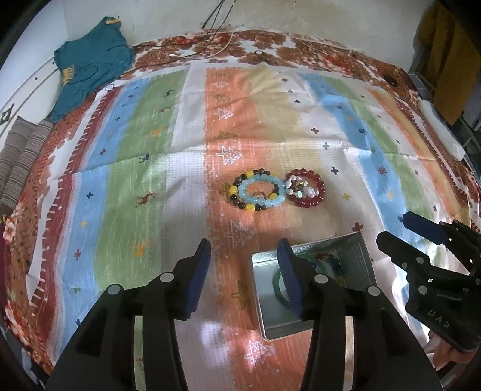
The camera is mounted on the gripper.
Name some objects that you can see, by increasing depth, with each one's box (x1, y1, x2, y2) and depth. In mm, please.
- silver metal tray: [249, 232, 376, 340], 213 mm
- green bangle: [272, 255, 328, 308], 216 mm
- dark bead bracelet: [229, 168, 285, 211], 266 mm
- dark red bead bracelet: [286, 168, 325, 208], 293 mm

